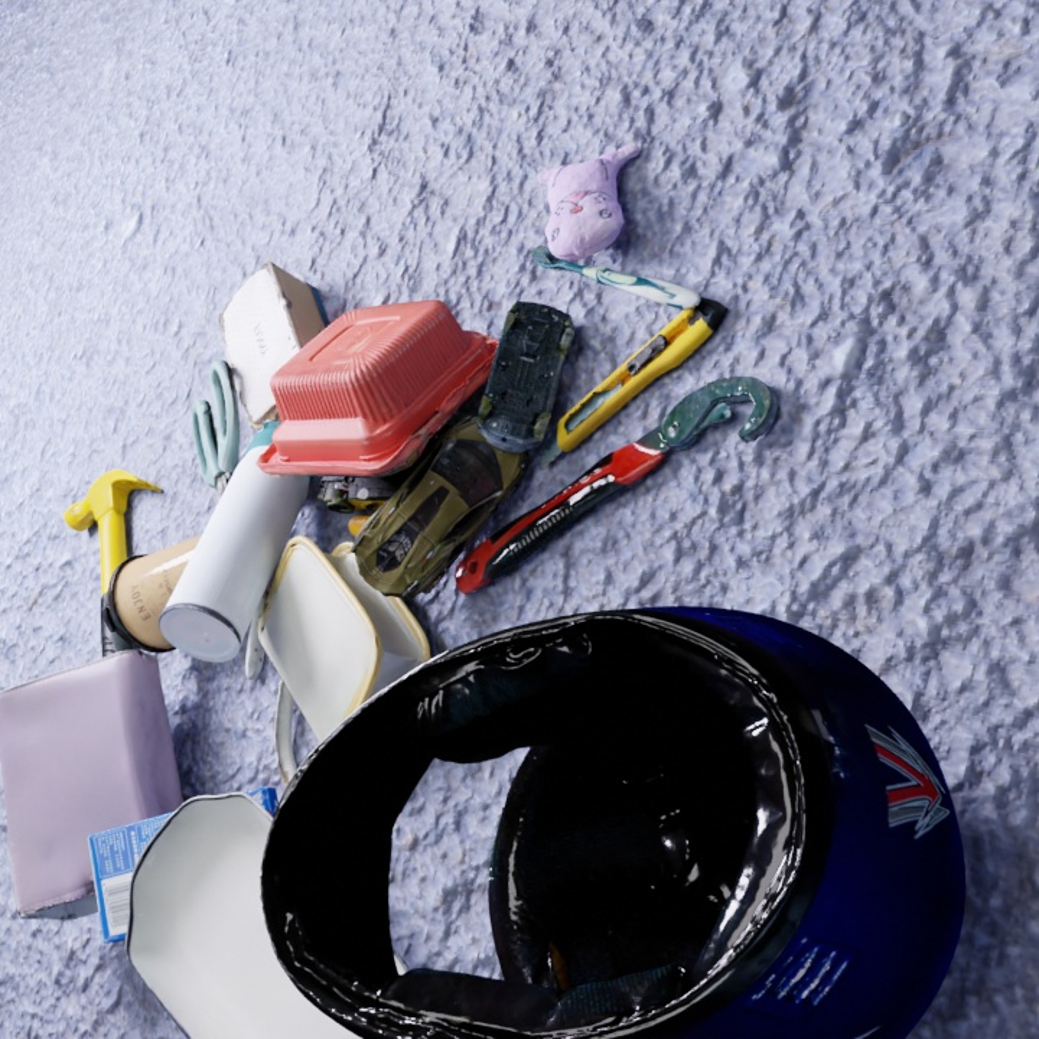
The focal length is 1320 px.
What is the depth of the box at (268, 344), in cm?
120.3
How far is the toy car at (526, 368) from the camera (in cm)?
98.3
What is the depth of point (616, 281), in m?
0.968
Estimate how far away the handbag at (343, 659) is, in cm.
103.4
